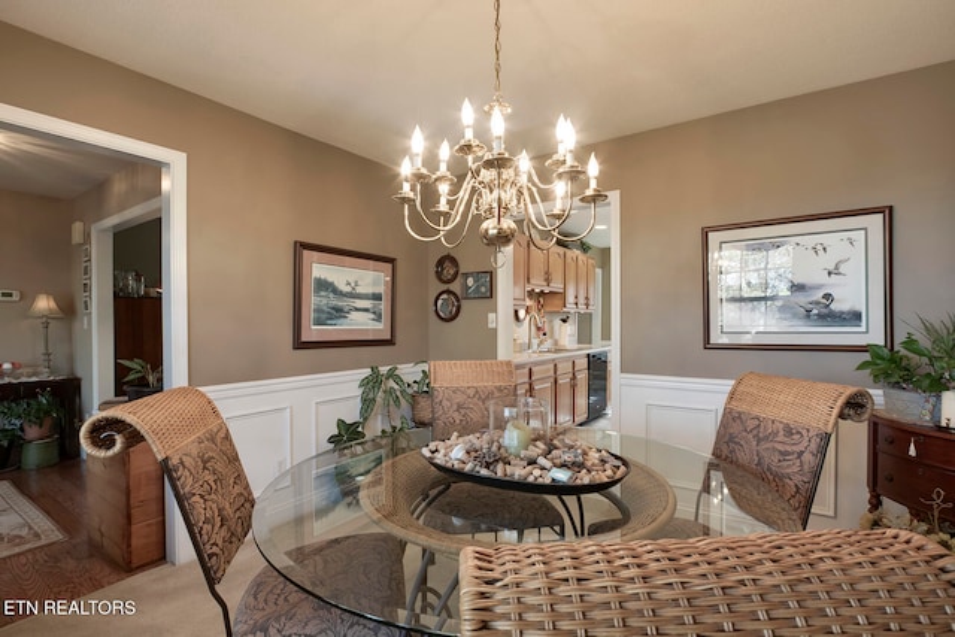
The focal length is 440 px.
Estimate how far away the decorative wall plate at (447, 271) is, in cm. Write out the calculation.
Edge pixels: (447, 253), (447, 284)
Real span ≈ 26.8 cm
Span in the image = 284 - 253 = 31 px
Depth = focal length × real span / span in the image = 440 × 26.8 / 31 = 380.4 cm
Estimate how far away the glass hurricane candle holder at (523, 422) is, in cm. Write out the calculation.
Edge pixels: (488, 426), (550, 426)
Real span ≈ 21.2 cm
Span in the image = 550 - 488 = 62 px
Depth = focal length × real span / span in the image = 440 × 21.2 / 62 = 150.5 cm
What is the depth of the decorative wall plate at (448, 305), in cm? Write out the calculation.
Edge pixels: (447, 288), (447, 322)
Real span ≈ 29.4 cm
Span in the image = 322 - 288 = 34 px
Depth = focal length × real span / span in the image = 440 × 29.4 / 34 = 380.5 cm
